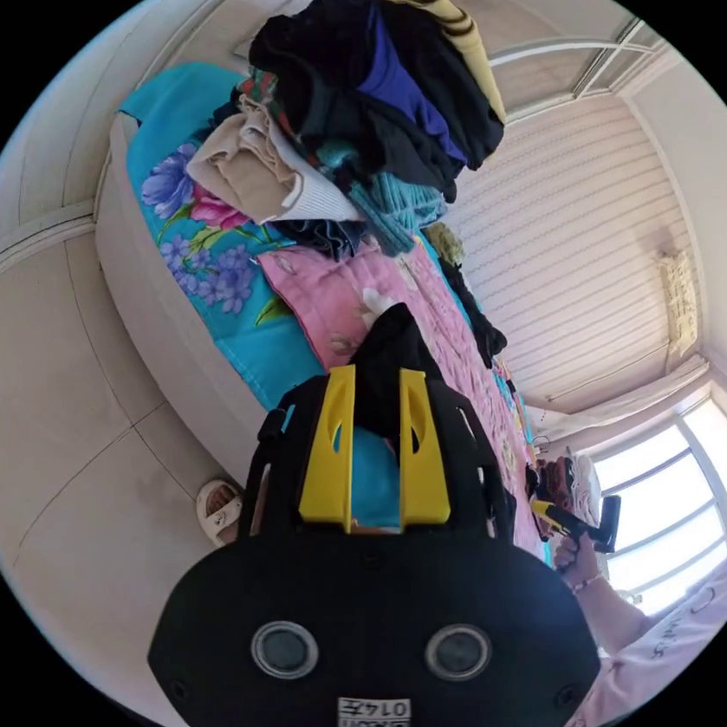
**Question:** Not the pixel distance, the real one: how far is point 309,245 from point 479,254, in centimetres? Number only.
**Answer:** 195.6

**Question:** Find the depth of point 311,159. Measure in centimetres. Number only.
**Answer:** 18.6

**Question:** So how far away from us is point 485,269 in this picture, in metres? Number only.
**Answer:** 1.783

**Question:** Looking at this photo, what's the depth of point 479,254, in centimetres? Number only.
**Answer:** 174.5

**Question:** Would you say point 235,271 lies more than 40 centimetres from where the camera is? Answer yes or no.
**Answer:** no

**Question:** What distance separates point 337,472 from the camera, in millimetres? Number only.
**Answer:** 71

